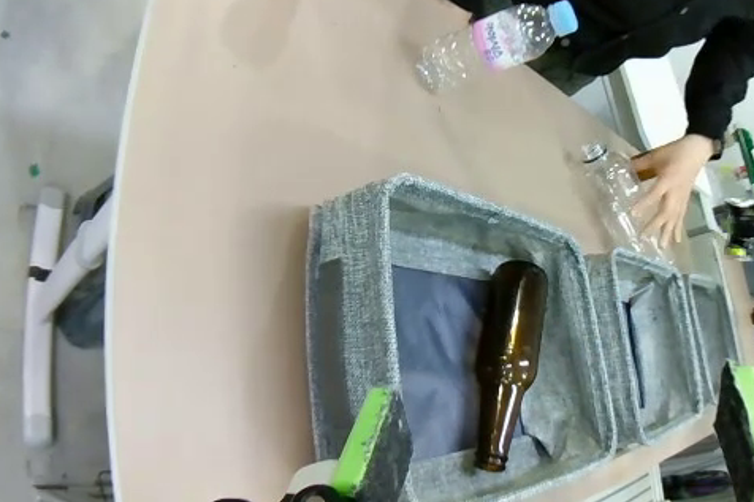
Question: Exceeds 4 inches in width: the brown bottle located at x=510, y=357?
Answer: no

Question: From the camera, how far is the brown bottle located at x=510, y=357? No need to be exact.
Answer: about 47 centimetres

